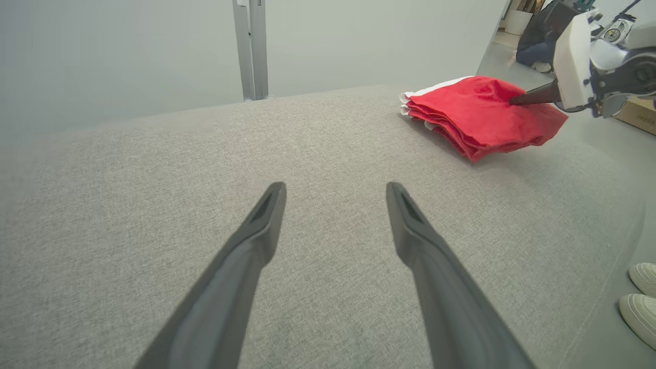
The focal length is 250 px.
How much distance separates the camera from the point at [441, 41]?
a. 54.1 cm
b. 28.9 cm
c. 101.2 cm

c

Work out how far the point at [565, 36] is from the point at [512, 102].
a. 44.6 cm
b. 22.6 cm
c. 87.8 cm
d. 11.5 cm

d

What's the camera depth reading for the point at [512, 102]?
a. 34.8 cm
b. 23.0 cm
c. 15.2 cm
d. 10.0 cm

a

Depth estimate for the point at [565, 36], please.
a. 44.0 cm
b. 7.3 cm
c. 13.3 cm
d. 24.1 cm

d

